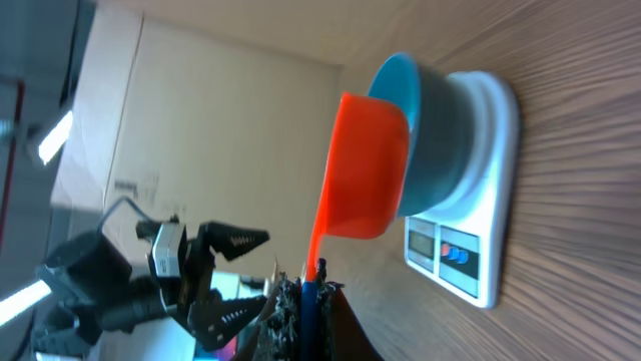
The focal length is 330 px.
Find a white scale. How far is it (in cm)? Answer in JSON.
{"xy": [455, 235], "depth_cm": 31.6}
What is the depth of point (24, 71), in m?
2.384
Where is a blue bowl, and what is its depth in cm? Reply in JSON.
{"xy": [404, 90], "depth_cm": 37.2}
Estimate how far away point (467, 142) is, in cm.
27.5
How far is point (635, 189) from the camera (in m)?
0.190
